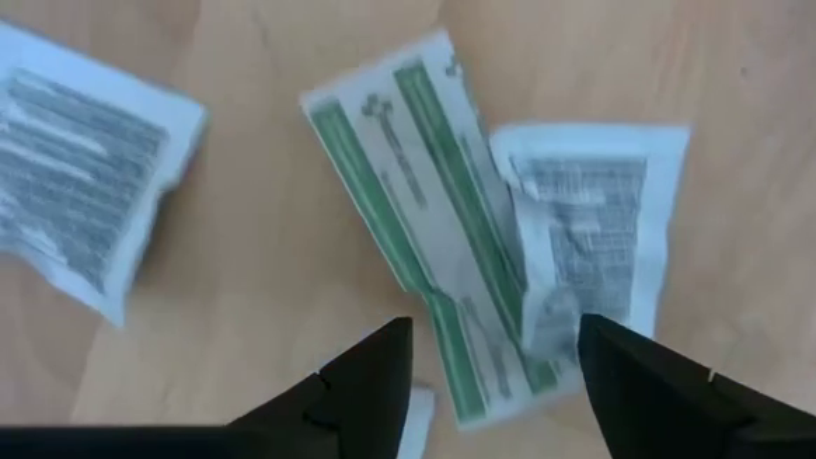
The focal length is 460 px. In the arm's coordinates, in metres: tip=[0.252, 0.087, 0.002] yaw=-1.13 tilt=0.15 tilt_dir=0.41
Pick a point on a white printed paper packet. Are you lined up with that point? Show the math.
White printed paper packet: pixel (101, 131)
Spot straight below the gripper: (491, 325)
Gap right in the image ≈ -0.088 m
Gap up in the image ≈ 0.047 m
Image right, in the arm's axes = (cos(yaw), sin(yaw)) = (cos(-1.13), sin(-1.13)) = (0.427, -0.904)
Image up, in the arm's axes = (-sin(yaw), cos(yaw)) = (0.904, 0.427)
Move = gap right × image right + gap up × image up = -0.088 × (0.427, -0.904) + 0.047 × (0.904, 0.427) = (0.005, 0.100) m
New position = tip + move = (0.252, 0.087) + (0.005, 0.100) = (0.257, 0.187) m
Length of the move = √(0.005² + 0.100²) = 0.100 m
Lined up (within 0.02 m)? 0.100 ≥ 0.02, so no
